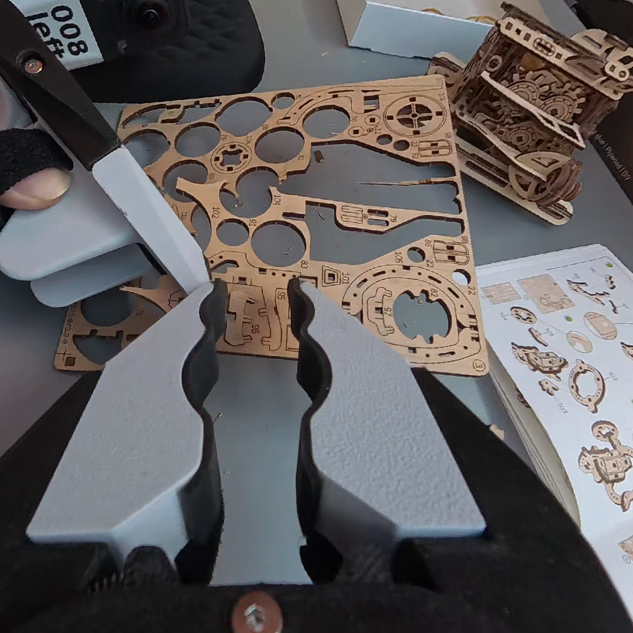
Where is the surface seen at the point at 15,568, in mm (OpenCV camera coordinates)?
(-41, 35, 54)

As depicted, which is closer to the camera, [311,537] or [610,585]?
[610,585]

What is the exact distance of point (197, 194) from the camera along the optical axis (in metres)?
0.18

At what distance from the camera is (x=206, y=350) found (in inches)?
3.97

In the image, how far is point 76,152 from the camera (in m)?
0.13

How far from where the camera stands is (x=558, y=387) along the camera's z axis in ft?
0.81

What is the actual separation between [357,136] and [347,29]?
199 mm

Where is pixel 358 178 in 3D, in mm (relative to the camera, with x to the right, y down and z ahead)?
(16, -60, 191)

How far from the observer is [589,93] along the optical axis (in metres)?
0.29

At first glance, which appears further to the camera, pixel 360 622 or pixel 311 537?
pixel 311 537

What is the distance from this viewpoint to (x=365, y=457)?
76mm

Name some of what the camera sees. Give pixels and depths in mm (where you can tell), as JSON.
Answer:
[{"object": "part-built wooden model", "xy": [512, 118], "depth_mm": 291}, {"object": "flat wooden cut-out sheet", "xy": [334, 196]}, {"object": "open instruction booklet", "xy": [618, 418], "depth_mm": 247}]

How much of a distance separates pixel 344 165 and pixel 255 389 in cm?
11.2

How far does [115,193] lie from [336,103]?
0.396 feet

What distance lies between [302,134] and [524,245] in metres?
0.18

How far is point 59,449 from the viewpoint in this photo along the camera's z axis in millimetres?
71

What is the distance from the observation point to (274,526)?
18.3 cm
